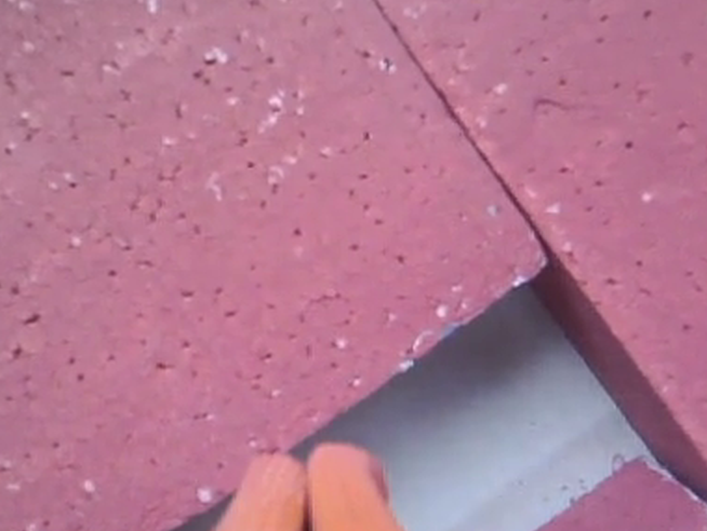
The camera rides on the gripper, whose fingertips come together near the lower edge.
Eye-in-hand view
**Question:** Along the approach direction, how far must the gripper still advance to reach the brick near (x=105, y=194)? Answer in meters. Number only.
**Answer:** 0.057

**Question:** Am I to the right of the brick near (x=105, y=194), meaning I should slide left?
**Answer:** Yes.

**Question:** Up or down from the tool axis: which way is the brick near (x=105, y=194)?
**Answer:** up

